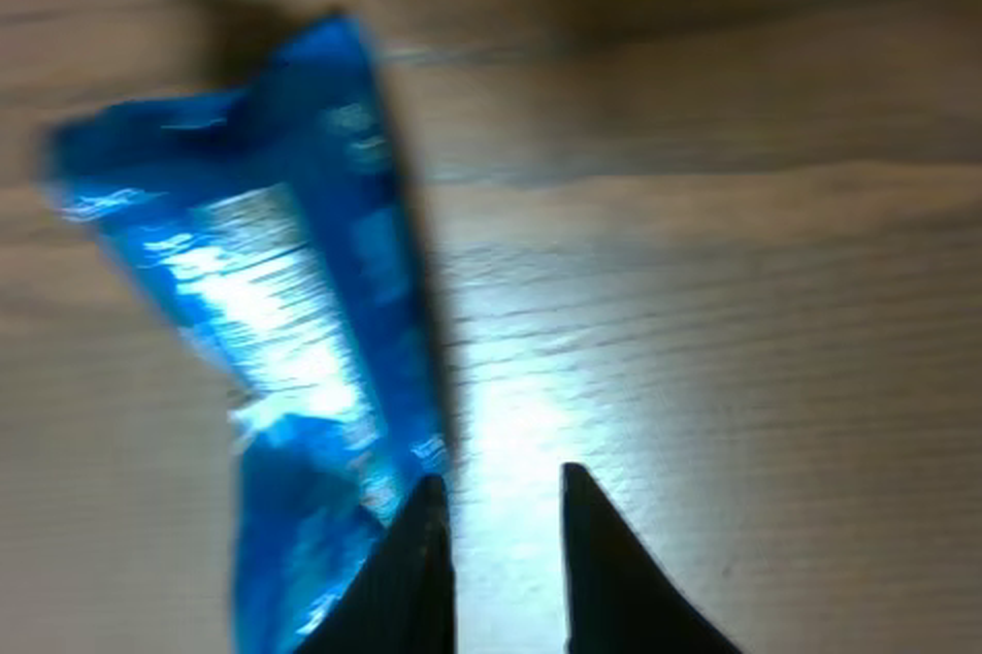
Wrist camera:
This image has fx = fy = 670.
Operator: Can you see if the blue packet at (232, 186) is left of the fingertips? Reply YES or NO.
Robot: YES.
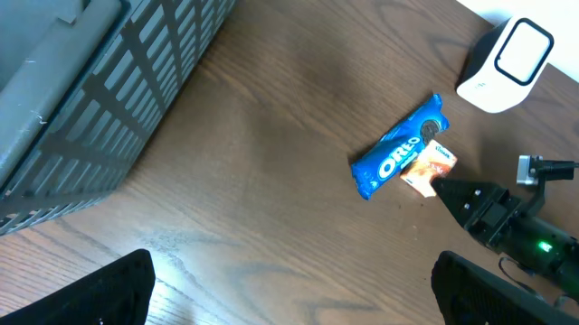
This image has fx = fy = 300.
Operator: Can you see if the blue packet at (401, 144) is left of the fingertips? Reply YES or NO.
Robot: NO.
